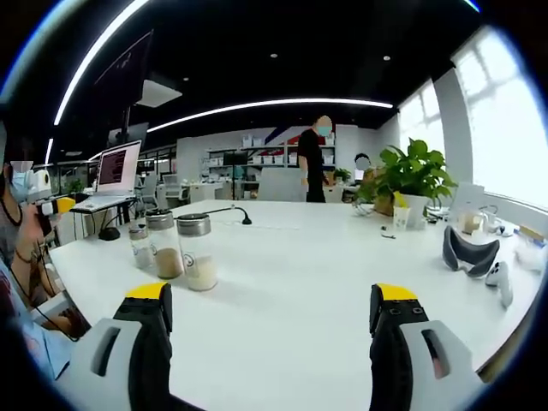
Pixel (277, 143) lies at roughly 538 cm from the camera.
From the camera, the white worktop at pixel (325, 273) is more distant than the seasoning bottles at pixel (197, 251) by 7 cm.
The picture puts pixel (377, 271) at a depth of 30 cm.
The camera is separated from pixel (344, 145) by 490 cm.
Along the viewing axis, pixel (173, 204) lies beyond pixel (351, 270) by 326 cm.
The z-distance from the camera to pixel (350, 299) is 23 cm.
